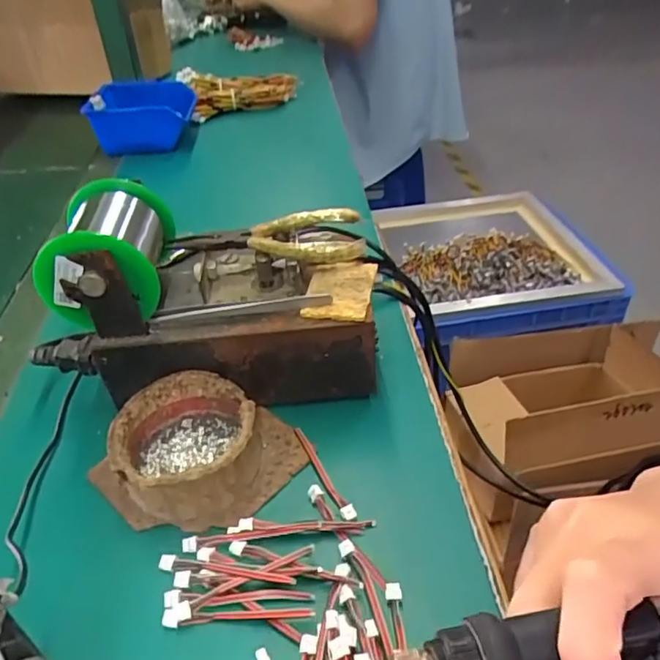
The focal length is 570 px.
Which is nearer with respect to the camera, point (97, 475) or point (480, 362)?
point (97, 475)

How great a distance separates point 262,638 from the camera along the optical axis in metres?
0.279

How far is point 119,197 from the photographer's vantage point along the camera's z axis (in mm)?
374

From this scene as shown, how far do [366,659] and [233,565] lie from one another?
0.085 m

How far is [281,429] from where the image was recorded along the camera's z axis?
377 mm

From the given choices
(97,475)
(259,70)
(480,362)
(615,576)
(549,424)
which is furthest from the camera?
(259,70)

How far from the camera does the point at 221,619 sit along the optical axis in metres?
0.287

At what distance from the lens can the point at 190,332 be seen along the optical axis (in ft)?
1.180

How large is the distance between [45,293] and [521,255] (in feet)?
3.260

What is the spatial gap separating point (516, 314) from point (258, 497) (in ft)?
2.834

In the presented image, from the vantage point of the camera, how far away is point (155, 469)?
0.353m

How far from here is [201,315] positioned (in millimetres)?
363

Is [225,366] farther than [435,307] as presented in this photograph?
No

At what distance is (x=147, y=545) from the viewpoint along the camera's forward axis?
1.056ft

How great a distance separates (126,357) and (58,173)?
53.0cm

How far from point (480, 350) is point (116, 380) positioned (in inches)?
28.50

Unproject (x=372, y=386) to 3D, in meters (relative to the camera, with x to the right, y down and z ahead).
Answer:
(0.029, 0.039, 0.392)

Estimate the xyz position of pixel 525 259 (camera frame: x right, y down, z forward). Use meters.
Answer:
(0.389, -0.141, 1.140)

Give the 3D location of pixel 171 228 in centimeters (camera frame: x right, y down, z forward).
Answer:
(-10.8, -6.9, 39.0)

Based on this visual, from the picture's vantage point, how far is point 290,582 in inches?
11.52

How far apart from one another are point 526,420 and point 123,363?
587mm

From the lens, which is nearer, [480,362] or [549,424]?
[549,424]

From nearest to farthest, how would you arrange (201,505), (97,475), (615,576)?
(615,576)
(201,505)
(97,475)
